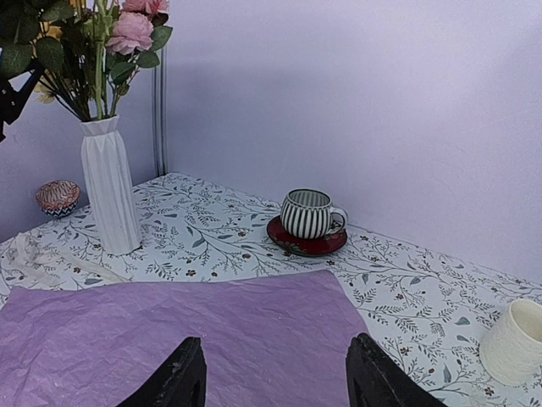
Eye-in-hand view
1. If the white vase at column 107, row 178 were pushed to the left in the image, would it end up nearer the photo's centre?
no
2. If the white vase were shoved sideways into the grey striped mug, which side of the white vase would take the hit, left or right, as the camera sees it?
right
